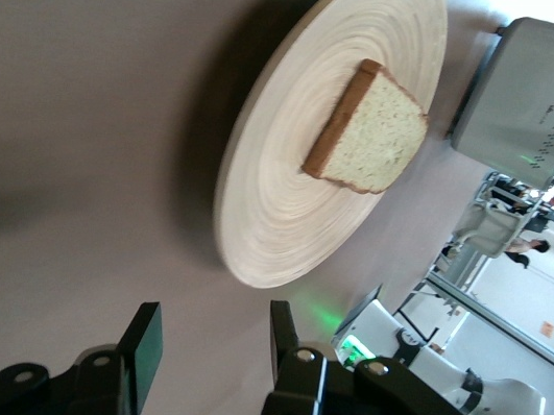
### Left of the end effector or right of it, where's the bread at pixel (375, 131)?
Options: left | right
right

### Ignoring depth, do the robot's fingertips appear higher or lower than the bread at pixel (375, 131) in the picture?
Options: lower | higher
lower

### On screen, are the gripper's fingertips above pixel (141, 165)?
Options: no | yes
no

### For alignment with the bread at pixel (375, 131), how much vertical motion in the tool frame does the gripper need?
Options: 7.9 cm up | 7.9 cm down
7.9 cm up

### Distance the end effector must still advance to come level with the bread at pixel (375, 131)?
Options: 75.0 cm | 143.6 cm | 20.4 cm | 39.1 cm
20.4 cm

